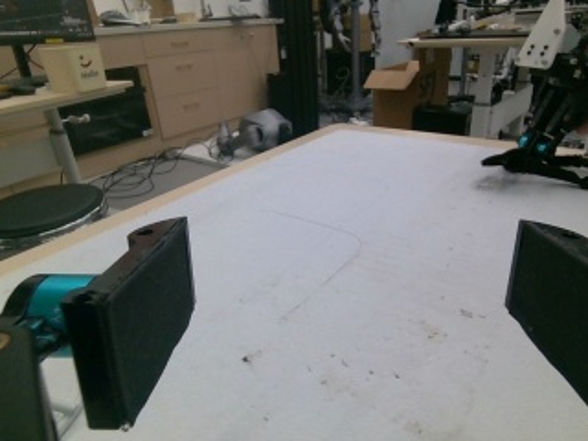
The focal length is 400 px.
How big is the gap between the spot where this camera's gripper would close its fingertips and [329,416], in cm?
12.9

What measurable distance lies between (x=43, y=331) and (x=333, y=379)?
0.180 meters

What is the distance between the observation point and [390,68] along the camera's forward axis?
242.2cm

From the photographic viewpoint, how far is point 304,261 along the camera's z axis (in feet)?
1.097

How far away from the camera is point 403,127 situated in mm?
2341

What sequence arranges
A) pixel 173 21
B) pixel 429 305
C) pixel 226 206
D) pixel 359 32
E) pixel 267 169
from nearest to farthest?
pixel 429 305 → pixel 226 206 → pixel 267 169 → pixel 173 21 → pixel 359 32

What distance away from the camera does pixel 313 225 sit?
1.284 feet

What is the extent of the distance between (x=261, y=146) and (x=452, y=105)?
3.867 ft

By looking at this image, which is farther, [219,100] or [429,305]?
[219,100]

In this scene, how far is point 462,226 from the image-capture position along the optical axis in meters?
0.364

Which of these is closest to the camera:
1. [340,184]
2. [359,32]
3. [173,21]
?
[340,184]

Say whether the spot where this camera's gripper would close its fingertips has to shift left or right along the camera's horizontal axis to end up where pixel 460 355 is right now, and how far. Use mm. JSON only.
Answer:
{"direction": "right", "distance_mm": 83}

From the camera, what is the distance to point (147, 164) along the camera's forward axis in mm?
2744

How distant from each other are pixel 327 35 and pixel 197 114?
144.4 centimetres

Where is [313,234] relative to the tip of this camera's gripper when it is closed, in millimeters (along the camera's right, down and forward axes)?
(4, 6, 261)

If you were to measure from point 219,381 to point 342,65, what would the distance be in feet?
12.443

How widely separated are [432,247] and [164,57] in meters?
2.902

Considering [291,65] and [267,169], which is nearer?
[267,169]

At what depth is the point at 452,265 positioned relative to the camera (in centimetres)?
31.1

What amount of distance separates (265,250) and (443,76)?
2.488 metres

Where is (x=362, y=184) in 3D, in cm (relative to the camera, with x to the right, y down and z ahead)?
(8.3, -4.3, 47.5)

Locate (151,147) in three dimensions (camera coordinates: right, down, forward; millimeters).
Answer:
(-1015, -519, 2893)

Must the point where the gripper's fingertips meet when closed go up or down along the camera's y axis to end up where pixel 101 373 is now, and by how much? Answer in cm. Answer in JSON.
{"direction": "down", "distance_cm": 1.7}

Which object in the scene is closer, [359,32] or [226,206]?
[226,206]

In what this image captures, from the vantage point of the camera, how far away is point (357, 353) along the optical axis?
0.239m

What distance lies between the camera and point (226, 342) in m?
0.257

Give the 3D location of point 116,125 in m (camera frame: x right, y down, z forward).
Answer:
(-1.182, -0.633, 2.707)
